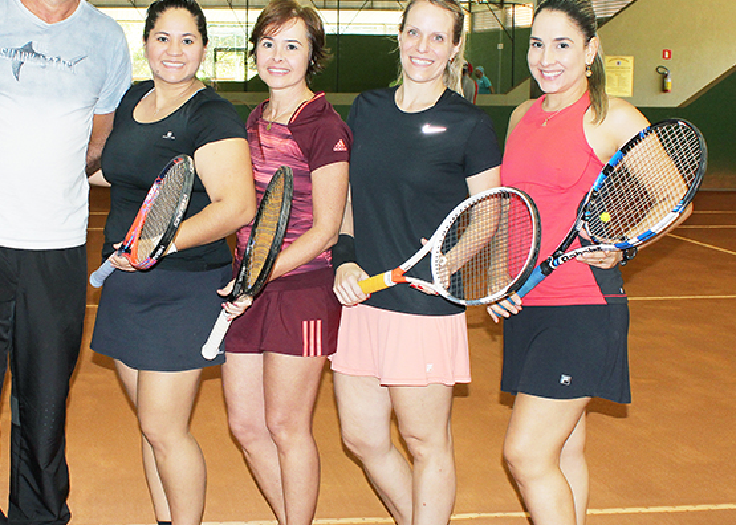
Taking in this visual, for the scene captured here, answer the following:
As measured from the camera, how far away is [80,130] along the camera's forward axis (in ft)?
9.28

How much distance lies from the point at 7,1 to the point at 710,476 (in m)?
3.29

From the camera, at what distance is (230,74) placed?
73.5 feet

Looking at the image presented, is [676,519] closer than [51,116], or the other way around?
[51,116]

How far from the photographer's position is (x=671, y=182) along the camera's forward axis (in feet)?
8.59

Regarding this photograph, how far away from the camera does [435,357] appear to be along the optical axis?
271 centimetres

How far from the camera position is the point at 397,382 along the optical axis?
8.88 ft

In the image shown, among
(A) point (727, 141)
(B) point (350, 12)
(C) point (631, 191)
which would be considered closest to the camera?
(C) point (631, 191)

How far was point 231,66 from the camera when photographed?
22.6 metres

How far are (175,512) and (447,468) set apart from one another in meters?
0.86

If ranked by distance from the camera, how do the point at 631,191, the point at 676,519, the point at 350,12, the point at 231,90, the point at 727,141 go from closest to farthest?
the point at 631,191
the point at 676,519
the point at 727,141
the point at 231,90
the point at 350,12

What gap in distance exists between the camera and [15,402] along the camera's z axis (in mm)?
2962

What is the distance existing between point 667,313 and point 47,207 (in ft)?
18.1

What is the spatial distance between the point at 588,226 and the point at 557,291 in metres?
0.20

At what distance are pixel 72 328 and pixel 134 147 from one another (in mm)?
634

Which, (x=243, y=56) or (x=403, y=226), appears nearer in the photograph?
(x=403, y=226)

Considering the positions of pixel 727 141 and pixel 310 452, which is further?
pixel 727 141

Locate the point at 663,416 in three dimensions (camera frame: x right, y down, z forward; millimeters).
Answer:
(1462, 767, 4895)

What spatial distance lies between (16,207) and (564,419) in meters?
1.66

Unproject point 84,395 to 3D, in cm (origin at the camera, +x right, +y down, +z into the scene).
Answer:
(-147, 69, 489)

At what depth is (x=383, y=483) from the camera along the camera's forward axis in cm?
299

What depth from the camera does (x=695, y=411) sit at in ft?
16.4

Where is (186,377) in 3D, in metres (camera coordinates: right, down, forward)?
(-0.54, 0.34, 2.84)
